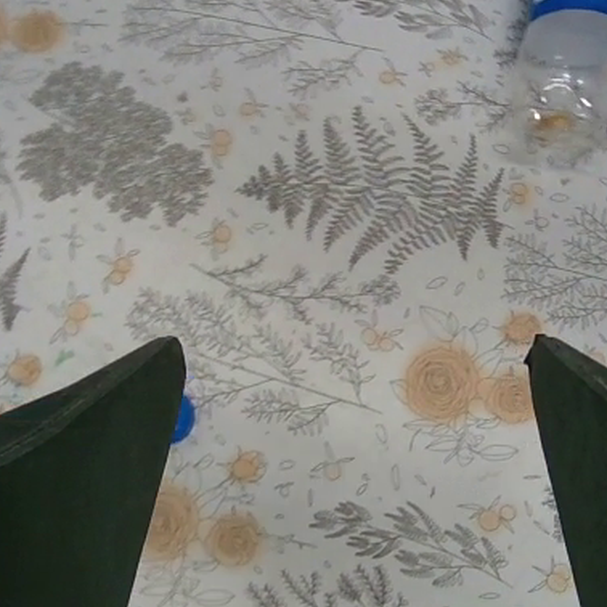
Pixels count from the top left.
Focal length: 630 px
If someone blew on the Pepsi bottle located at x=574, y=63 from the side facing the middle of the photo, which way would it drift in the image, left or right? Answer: right
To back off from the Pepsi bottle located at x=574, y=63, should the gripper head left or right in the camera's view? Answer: left
